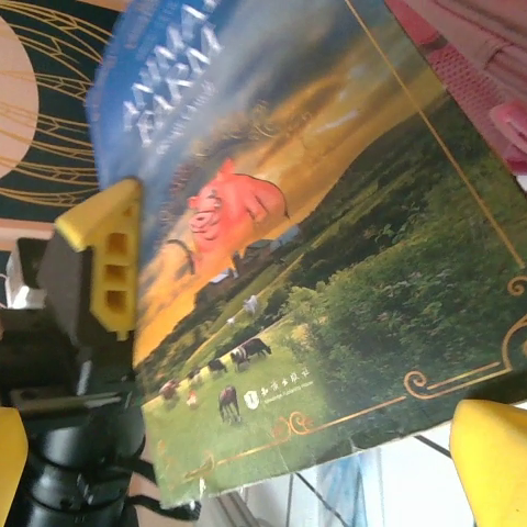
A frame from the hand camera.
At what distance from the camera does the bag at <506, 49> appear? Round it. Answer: 16 centimeters
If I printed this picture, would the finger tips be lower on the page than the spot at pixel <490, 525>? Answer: no
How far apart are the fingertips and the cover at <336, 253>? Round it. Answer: 5 centimeters
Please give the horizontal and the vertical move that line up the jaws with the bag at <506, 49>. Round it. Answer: right: 10 centimeters, up: 7 centimeters
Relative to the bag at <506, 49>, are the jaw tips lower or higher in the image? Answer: lower
